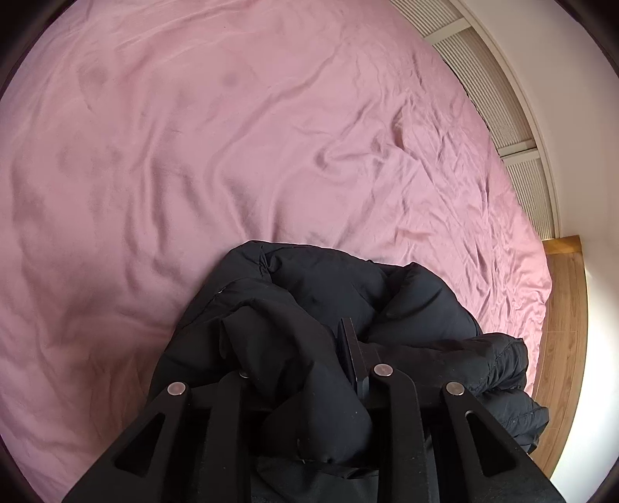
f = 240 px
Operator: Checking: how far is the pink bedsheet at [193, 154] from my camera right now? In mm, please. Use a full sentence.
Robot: The range from the camera to the pink bedsheet at [193, 154] is 139 mm.
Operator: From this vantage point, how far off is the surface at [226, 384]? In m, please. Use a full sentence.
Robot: Measured from the camera, the surface at [226, 384] is 0.071 m away.
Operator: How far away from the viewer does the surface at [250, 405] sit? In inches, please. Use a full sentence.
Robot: Measured from the camera, the surface at [250, 405] is 2.7 in away.
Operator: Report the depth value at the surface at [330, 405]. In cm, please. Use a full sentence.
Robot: The z-distance from the camera to the surface at [330, 405] is 6.2 cm.
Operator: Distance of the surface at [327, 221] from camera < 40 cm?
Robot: yes
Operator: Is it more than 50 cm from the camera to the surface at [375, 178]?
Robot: no
